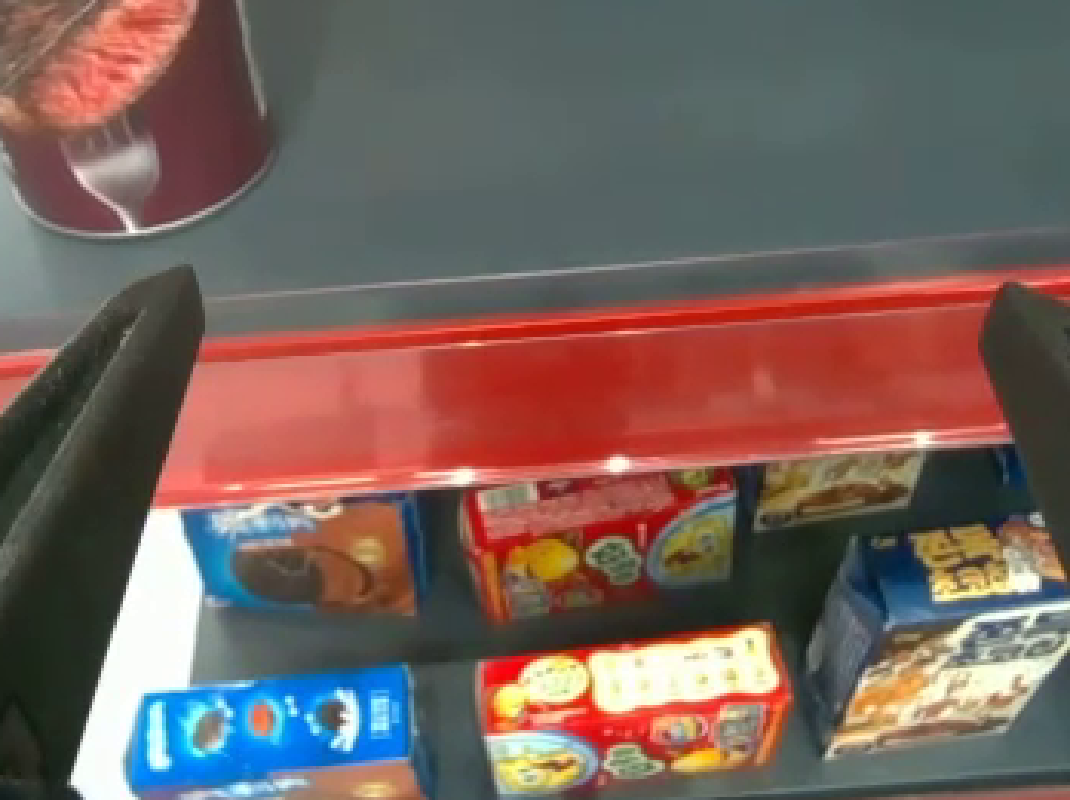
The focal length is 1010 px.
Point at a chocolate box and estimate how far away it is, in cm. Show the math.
Location: (277, 758)
Edge pixels: (127, 775), (422, 744)
Size in pixels = sqrt((422 - 127)^2 + (775 - 744)^2) = 297 px
Actual size ≈ 13.8 cm
Depth = focal length * actual size / size in pixels = 1010 * 13.8 / 297 = 46.9 cm
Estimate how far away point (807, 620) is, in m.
0.583
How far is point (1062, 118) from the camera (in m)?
0.246
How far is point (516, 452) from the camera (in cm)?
22.7
